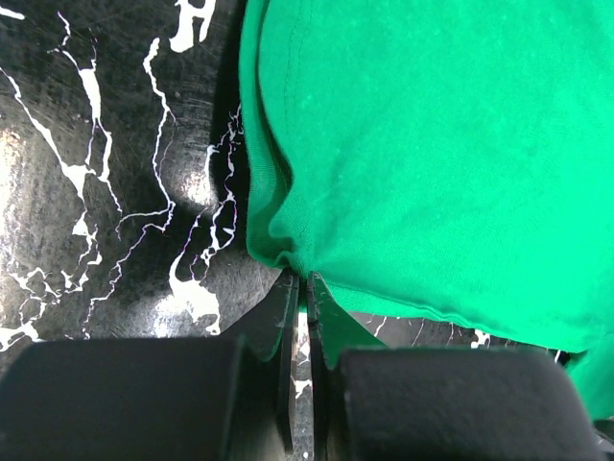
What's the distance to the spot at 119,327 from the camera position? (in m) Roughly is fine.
0.16
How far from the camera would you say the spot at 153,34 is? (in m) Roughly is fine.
0.14
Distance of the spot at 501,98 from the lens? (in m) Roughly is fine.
0.23
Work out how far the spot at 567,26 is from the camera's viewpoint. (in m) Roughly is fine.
0.24
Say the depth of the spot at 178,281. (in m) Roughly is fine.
0.17
